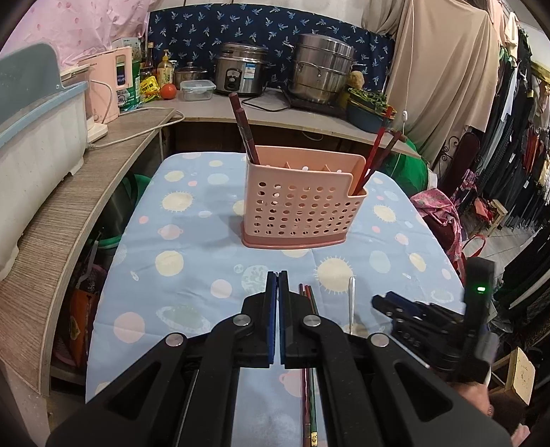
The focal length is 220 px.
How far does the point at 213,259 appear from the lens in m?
0.315

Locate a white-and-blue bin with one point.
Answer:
(32, 132)

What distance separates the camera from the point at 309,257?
0.347 metres

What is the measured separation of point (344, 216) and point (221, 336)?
11.94 inches

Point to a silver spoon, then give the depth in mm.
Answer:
(351, 302), 295 mm

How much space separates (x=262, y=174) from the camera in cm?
25.5

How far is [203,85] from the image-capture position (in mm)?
737

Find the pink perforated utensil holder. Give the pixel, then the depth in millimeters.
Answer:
(301, 202), 293 millimeters

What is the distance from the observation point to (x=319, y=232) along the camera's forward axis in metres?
0.344

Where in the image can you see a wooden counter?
[64,217]

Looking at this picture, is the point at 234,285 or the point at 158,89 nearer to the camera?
the point at 234,285

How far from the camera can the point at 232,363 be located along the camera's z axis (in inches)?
2.25

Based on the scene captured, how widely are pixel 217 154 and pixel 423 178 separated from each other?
3.620ft

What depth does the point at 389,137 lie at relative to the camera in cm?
92.1

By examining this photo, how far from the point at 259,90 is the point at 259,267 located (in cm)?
90.7

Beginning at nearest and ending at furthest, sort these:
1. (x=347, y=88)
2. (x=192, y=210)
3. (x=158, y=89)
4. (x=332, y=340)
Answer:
(x=332, y=340) → (x=192, y=210) → (x=158, y=89) → (x=347, y=88)

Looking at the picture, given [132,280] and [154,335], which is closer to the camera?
[154,335]

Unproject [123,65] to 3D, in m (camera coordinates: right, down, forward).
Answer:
(-0.490, -0.505, 0.427)

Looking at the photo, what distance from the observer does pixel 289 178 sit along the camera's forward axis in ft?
0.856

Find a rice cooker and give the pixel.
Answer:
(241, 73)

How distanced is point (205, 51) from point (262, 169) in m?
1.159

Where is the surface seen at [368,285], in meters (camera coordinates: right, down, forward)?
(0.152, 0.101, 0.322)
